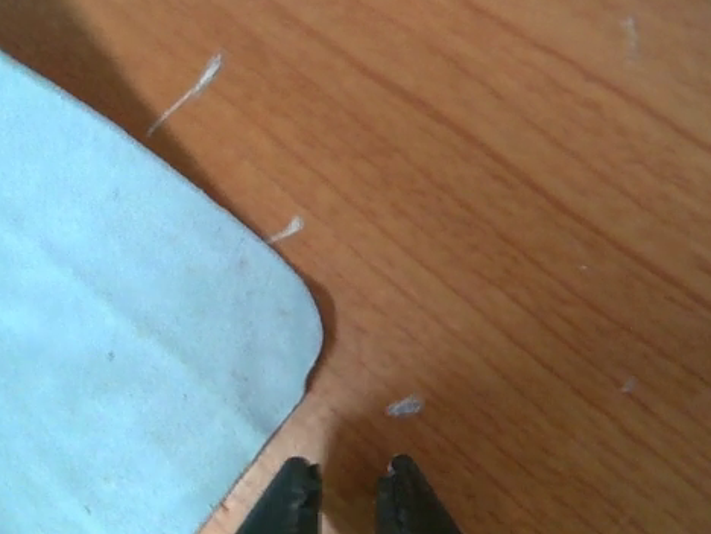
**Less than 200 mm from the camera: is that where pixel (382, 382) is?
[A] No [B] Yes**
[B] Yes

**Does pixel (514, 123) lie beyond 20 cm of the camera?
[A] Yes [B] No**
[B] No

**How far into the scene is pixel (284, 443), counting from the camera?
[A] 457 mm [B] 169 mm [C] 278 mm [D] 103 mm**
[D] 103 mm

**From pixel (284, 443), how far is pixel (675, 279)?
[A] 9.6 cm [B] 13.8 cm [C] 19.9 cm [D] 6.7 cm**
[D] 6.7 cm

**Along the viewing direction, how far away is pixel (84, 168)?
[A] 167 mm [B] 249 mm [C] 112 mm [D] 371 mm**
[C] 112 mm

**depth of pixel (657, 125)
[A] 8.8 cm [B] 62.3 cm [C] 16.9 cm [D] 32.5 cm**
[A] 8.8 cm

